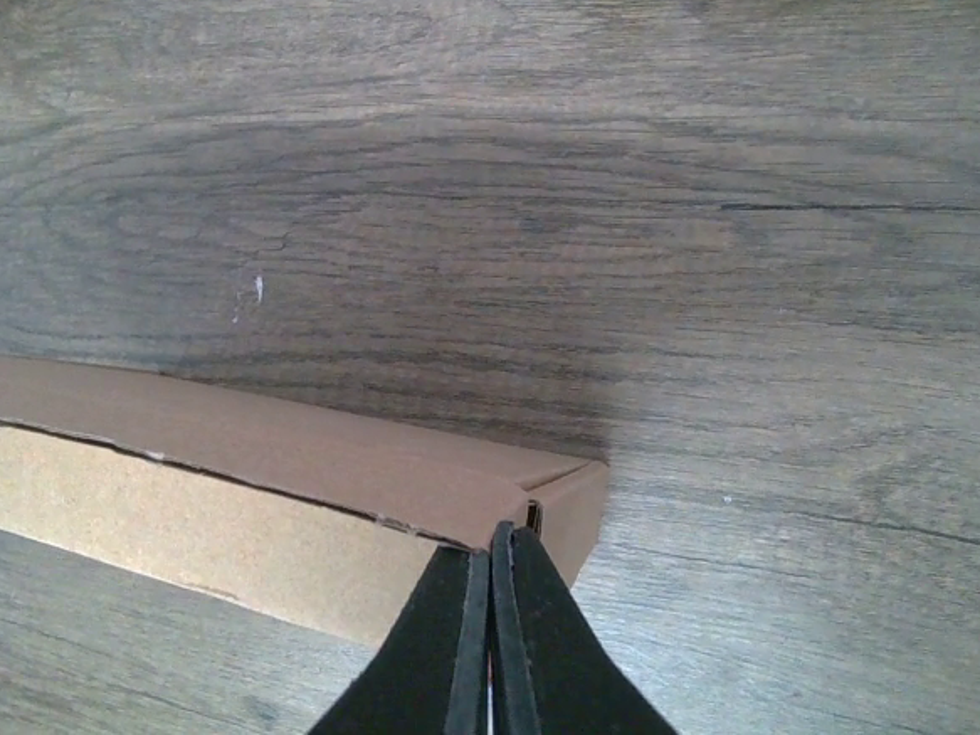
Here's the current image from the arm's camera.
finger-to-cardboard at (296,512) gap: 3 cm
